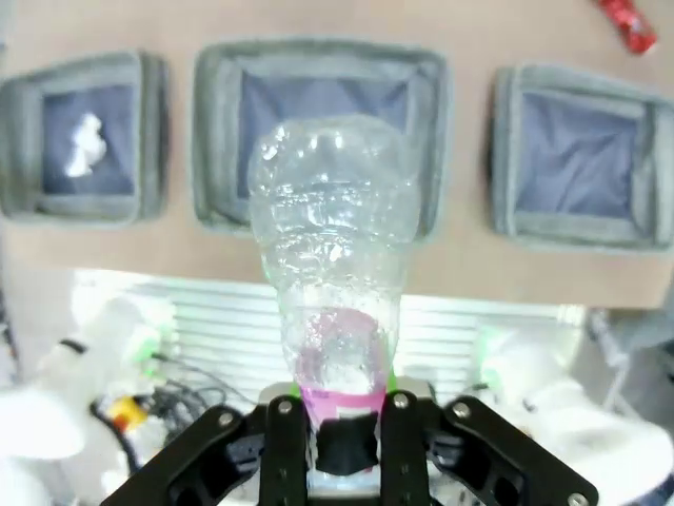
### Given the spot at pixel <605, 477> and the spot at pixel <309, 229>, return the one farther from the camera. Use a full sentence.
In terms of distance to the camera, between the spot at pixel <605, 477> and the spot at pixel <309, 229> the larger belongs to the spot at pixel <605, 477>.

### From this vantage point, how far off is the spot at pixel <400, 111>? Use a full sentence.
The spot at pixel <400, 111> has a depth from the camera of 0.445 m.

### Looking at this photo, what's the depth of the spot at pixel <161, 31>? Use a full sentence.
The spot at pixel <161, 31> appears at a camera distance of 0.425 m.

### Straight-line distance, the spot at pixel <605, 477> to the spot at pixel <161, 31>? Use a full sentence.
The segment joining the spot at pixel <605, 477> and the spot at pixel <161, 31> has a length of 0.813 m.

### what is distance between the spot at pixel <16, 148> and the spot at pixel <309, 229>
Use a full sentence.
Between the spot at pixel <16, 148> and the spot at pixel <309, 229>, the distance is 0.619 m.

### How far do you reckon the spot at pixel <343, 14> is from the spot at pixel <400, 111>? Use a full sentence.
The direct distance between the spot at pixel <343, 14> and the spot at pixel <400, 111> works out to 0.148 m.

